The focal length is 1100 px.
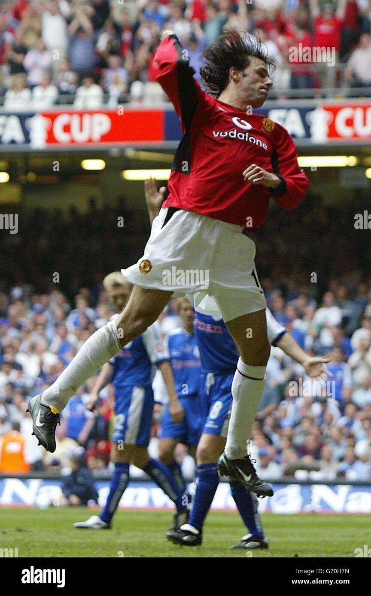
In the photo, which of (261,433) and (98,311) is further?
(98,311)

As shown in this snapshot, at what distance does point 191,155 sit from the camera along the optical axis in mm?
5891

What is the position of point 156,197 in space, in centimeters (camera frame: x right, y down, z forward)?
(-18, -65, 709)

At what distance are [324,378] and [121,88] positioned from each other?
5.74 metres

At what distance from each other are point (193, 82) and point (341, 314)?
10494 mm

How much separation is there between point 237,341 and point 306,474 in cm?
720

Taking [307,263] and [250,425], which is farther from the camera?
[307,263]

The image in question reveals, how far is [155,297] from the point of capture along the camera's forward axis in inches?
228

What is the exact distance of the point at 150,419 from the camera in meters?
9.00

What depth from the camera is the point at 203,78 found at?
6375 mm

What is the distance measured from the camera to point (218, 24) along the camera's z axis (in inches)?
669

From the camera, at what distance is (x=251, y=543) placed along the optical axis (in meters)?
7.45

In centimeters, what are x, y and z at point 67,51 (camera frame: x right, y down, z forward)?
(-193, -405, 1802)

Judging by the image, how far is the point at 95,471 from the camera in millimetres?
13344

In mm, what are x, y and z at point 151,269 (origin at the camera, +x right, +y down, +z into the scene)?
(-177, -148, 5773)

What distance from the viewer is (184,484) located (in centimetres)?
918

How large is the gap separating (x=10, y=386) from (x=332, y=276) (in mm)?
5297

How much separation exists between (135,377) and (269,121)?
353cm

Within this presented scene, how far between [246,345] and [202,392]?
197cm

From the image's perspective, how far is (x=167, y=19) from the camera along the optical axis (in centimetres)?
1783

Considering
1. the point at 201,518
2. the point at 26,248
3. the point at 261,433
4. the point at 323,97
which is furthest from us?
the point at 26,248
